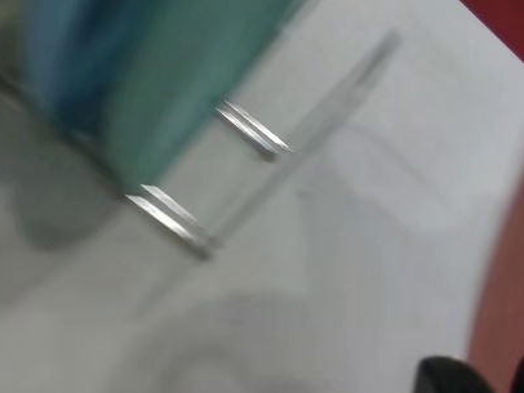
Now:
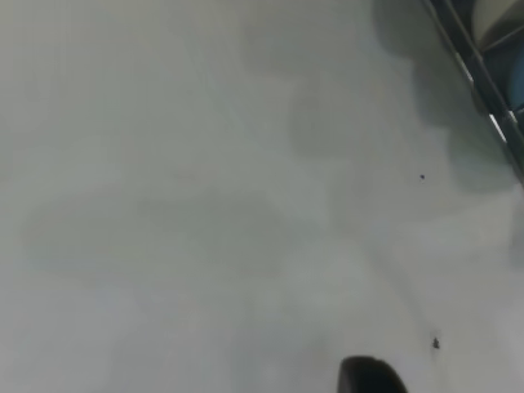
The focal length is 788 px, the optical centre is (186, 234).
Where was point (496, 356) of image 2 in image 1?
out of view
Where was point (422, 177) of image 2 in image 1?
out of view
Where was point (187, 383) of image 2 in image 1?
out of view
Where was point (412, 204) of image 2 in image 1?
out of view
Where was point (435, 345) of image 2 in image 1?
out of view
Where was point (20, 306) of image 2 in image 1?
out of view
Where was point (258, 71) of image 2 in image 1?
out of view
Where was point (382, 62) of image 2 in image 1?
out of view
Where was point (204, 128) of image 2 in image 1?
out of view
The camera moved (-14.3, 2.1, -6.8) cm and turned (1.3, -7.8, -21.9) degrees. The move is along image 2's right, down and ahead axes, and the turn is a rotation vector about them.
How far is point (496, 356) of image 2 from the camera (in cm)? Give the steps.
Match in image 1: out of view, so can't triangulate
Depth by eye ~ 35.4 cm
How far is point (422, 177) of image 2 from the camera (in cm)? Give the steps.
Match in image 1: out of view, so can't triangulate
Depth by eye ~ 36.1 cm
